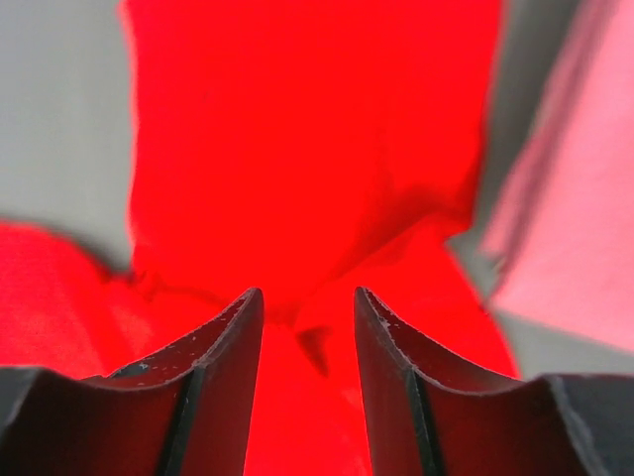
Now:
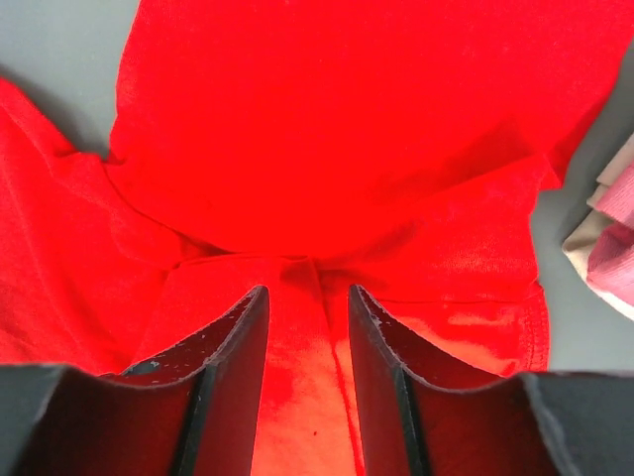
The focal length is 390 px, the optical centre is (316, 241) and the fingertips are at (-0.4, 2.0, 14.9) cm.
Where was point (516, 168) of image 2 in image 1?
[429, 220]
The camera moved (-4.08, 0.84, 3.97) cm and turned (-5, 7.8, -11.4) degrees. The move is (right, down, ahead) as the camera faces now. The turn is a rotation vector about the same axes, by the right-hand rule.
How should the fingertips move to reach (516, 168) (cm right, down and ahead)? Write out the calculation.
In image 1: (429, 220)
Lens distortion: small
With the camera's turn undone = (429, 220) rotated by (5, -7.8, 11.4) degrees = (379, 204)
Parallax in x = 379 - 516 = -137 px
Pixels from centre = 379 - 316 = 63 px
Depth = (focal length * move right - pixels from centre * move ahead) / parallax = (390 * (-4.08) - 63 * 3.97) / (-137) = (-1591.2 - 250.11) / (-137) = -1841.31 / (-137) = 13.4 cm
Right of the camera = (x - centre x) * depth / focal length = (516 - 316) * 13.4 / 390 = 6.9 cm
Down from the camera = (y - centre y) * depth / focal length = (168 - 241) * 13.4 / 390 = -2.5 cm
Offset = (right, down, depth) - fingertips = (6.9, -2.5, 13.4) - (-0.4, 2.0, 14.9) = (7.3, -4.5, -1.5) cm
If I closed now, would that point be between the fingertips? no
